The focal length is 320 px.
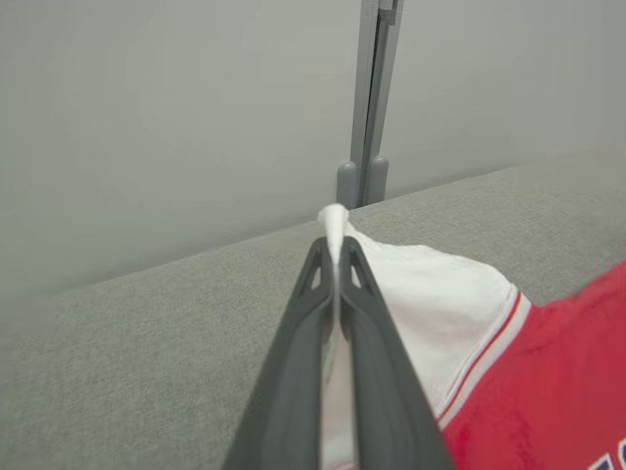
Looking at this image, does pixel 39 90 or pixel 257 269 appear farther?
pixel 39 90

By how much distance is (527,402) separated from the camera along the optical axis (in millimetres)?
169

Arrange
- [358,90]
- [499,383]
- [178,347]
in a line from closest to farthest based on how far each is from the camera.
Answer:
[499,383] < [178,347] < [358,90]

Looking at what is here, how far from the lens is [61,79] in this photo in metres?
0.384

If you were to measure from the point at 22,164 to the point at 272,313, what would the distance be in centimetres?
42.5

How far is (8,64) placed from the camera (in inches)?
14.08

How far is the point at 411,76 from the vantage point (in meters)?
0.522

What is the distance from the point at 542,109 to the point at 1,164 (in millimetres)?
962

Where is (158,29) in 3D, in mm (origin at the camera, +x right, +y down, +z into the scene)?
(-181, -240, 379)

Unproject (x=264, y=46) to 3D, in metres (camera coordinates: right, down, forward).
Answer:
(-0.065, -0.251, 0.425)

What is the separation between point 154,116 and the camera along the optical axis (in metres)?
0.444

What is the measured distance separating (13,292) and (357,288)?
0.696 metres

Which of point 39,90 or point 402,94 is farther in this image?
point 402,94

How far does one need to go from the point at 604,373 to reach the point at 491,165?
2.192 ft

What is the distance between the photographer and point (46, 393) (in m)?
0.206

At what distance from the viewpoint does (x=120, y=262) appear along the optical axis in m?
0.585

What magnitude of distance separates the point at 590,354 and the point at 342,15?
469 millimetres

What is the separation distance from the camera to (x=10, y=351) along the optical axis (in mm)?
234

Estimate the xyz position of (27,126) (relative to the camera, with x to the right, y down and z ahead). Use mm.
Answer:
(-348, -132, 406)

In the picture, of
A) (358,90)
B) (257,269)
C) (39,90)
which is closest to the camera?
(257,269)

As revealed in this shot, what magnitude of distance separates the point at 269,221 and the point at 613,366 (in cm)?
54.0

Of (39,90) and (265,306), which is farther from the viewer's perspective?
(39,90)

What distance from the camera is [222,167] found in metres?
0.525
